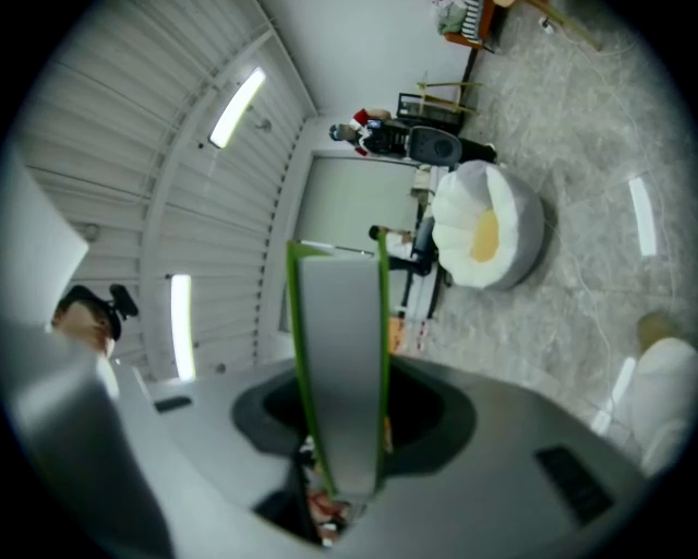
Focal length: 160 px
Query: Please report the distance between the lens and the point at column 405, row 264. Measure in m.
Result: 1.76 meters.
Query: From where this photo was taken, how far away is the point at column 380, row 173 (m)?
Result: 2.41 meters.
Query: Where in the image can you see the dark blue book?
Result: There isn't a dark blue book in this view.
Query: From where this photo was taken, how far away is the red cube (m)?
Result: This image doesn't seem to have a red cube in it.
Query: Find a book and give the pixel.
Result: column 337, row 351
